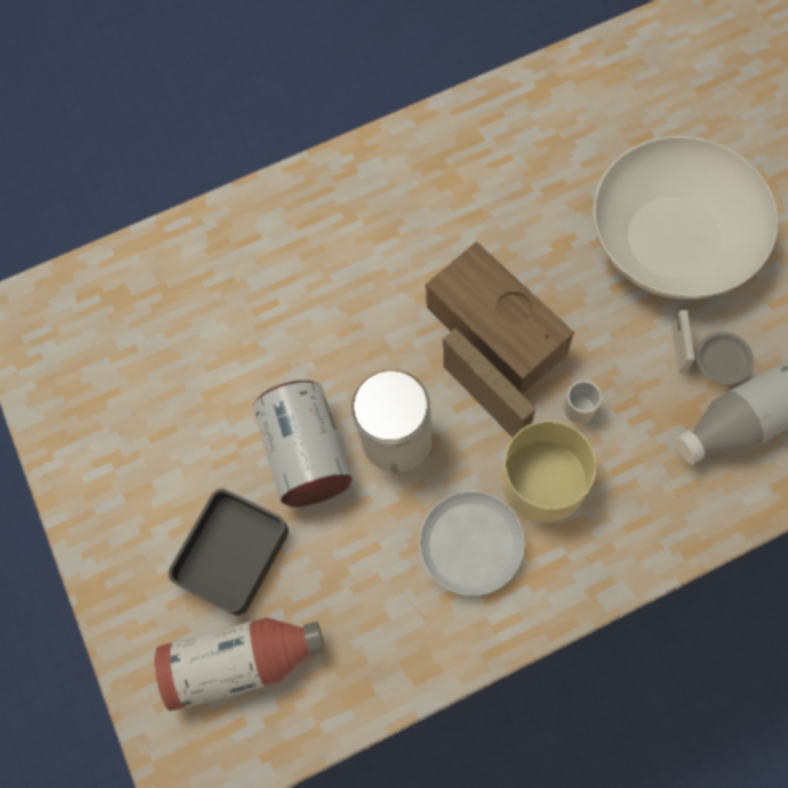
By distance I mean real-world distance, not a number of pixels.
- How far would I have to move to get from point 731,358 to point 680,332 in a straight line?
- 6.7cm
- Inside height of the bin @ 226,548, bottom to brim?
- 2.4cm
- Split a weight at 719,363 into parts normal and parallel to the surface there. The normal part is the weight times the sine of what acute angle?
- 90°
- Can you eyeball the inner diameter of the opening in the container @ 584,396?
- 3.1cm
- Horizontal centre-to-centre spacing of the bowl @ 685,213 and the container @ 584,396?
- 22.9cm
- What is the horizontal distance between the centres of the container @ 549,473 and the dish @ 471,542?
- 10.0cm
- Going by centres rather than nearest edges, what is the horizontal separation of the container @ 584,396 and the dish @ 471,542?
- 18.4cm
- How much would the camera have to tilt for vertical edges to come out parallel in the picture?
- 70°
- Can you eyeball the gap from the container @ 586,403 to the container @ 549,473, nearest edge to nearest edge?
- 2.7cm
